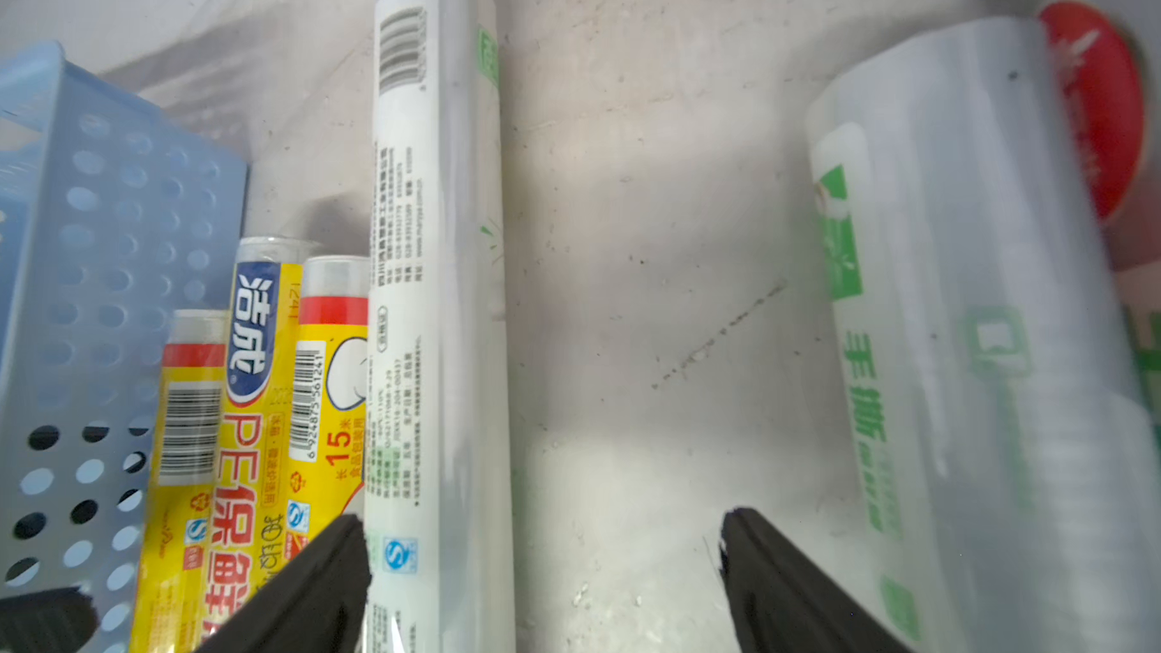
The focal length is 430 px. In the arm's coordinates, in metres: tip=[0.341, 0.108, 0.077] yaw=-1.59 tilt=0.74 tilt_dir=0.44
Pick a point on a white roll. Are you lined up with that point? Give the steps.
White roll: pixel (1005, 451)
Where the gripper would land if lowered vertically: (610, 478)
Gap right in the picture ~ 0.089 m
Gap up in the picture ~ 0.020 m
Picture right, in the arm's axes = (cos(yaw), sin(yaw)) = (cos(-1.59), sin(-1.59)) = (-0.019, -1.000)
Picture up, in the arm's axes = (-sin(yaw), cos(yaw)) = (1.000, -0.019)
Move = gap right * picture right + gap up * picture up = 0.089 * (-0.019, -1.000) + 0.020 * (1.000, -0.019) = (0.018, -0.089) m
New position = tip + move = (0.341, 0.108) + (0.018, -0.089) = (0.359, 0.019) m
Length of the move = sqrt(0.018**2 + (-0.089)**2) = 0.091 m
Lined up (within 0.02 m)? 0.091 >= 0.02, so no
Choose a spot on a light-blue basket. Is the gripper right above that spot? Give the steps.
Light-blue basket: pixel (90, 204)
Where the gripper would land if lowered vertically: (610, 478)
Gap right in the picture ~ -0.201 m
Gap up in the picture ~ 0.096 m
Picture right, in the arm's axes = (cos(yaw), sin(yaw)) = (cos(-1.59), sin(-1.59)) = (-0.019, -1.000)
Picture up, in the arm's axes = (-sin(yaw), cos(yaw)) = (1.000, -0.019)
Move = gap right * picture right + gap up * picture up = -0.201 * (-0.019, -1.000) + 0.096 * (1.000, -0.019) = (0.100, 0.199) m
New position = tip + move = (0.341, 0.108) + (0.100, 0.199) = (0.441, 0.307) m
Length of the move = sqrt(0.100**2 + 0.199**2) = 0.223 m
Lined up (within 0.02 m)? 0.223 >= 0.02, so no
